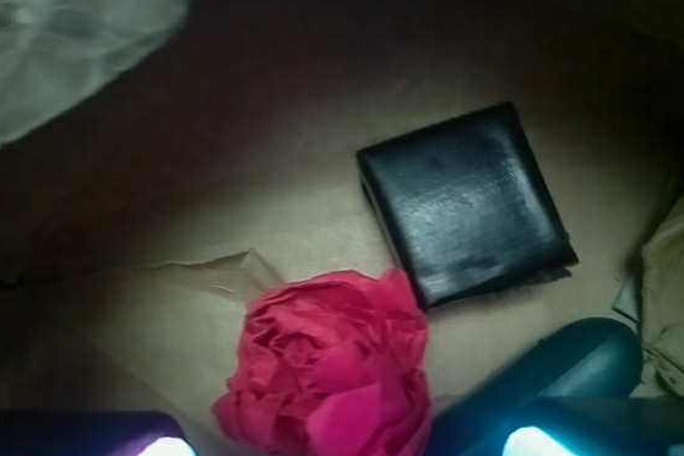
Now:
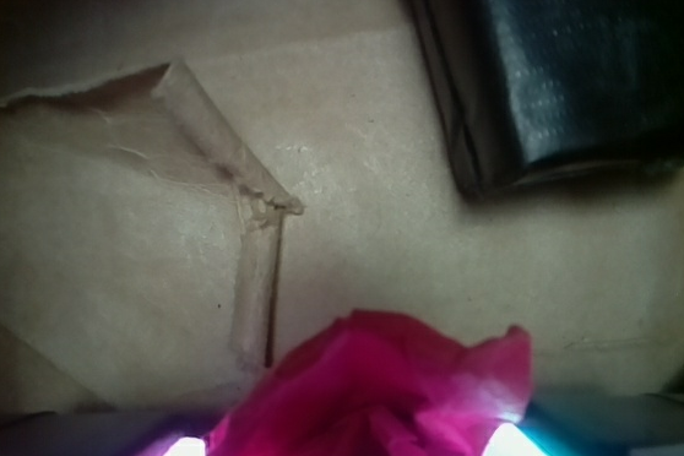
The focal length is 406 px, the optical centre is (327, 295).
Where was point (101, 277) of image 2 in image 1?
[207, 358]
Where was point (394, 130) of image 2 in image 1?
[368, 270]
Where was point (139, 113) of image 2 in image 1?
[228, 267]
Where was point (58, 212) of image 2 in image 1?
[183, 322]
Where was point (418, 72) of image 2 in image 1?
[380, 237]
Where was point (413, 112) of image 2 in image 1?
[378, 259]
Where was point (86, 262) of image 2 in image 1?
[199, 350]
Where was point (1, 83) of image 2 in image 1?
[149, 249]
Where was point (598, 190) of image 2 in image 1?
[494, 295]
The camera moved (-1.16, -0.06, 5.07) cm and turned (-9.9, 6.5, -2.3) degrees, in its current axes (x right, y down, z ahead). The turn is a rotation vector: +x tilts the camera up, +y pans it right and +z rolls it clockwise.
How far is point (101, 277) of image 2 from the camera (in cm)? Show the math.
Match in image 1: (207, 358)
Lens distortion: small
Corrected for the turn = (207, 358) rotated by (9.9, -6.5, 2.3) degrees = (155, 282)
Shift in x = 155 - 101 = 54 px
Pixels from centre = 155 - 327 = -172 px
Depth = (focal length * move right - pixels from centre * move ahead) / shift = (406 * (-1.16) - (-172) * 5.07) / 54 = (-470.96 - (-872.04)) / 54 = 401.08 / 54 = 7.4 cm
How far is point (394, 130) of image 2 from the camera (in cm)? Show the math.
Match in image 1: (368, 270)
Lens distortion: small
Corrected for the turn = (368, 270) rotated by (9.9, -6.5, 2.3) degrees = (325, 199)
Shift in x = 325 - 394 = -69 px
Pixels from centre = 325 - 327 = -2 px
Depth = (focal length * move right - pixels from centre * move ahead) / shift = (406 * (-1.16) - (-2) * 5.07) / (-69) = (-470.96 - (-10.14)) / (-69) = -460.82 / (-69) = 6.7 cm
